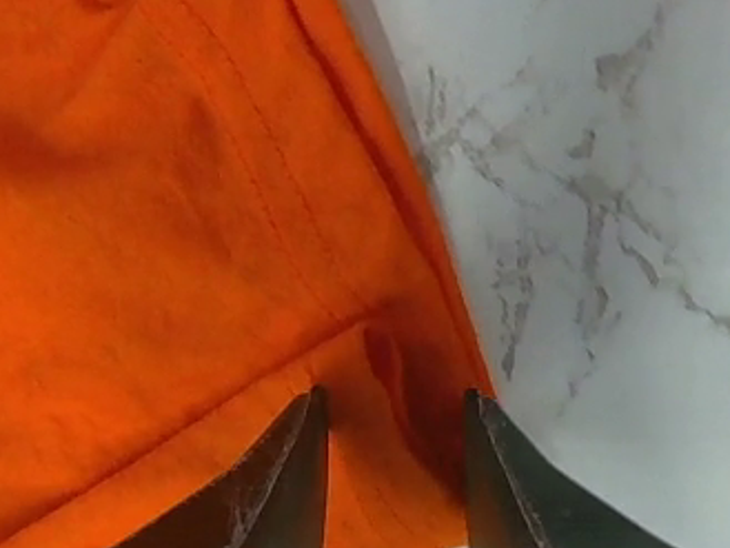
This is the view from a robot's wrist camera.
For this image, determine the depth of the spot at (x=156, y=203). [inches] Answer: 6.0
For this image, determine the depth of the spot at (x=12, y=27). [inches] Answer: 6.2
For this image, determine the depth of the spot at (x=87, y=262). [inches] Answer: 6.2
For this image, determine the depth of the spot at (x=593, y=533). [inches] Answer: 3.4
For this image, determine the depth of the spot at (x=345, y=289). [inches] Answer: 5.9
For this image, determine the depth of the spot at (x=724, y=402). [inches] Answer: 5.6
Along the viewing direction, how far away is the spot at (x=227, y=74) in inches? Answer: 5.7
